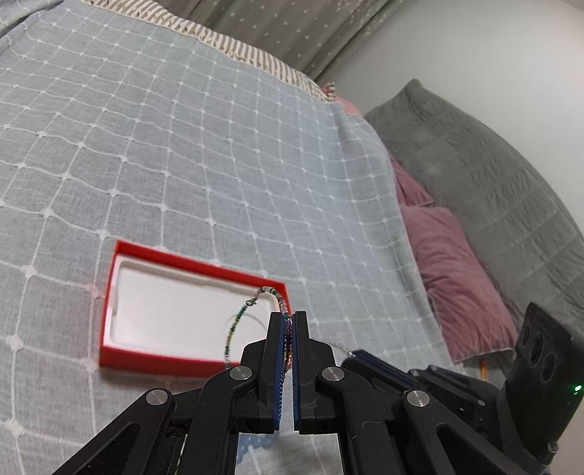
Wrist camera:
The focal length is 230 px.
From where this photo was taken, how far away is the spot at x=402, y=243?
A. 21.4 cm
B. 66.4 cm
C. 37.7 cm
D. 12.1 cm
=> B. 66.4 cm
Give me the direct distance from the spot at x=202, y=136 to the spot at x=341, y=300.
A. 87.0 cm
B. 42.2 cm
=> B. 42.2 cm
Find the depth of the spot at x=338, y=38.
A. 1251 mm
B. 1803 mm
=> B. 1803 mm
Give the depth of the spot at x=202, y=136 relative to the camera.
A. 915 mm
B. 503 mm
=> B. 503 mm
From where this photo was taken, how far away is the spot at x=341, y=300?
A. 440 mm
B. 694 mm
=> A. 440 mm
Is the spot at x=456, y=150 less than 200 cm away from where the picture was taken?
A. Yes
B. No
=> A. Yes
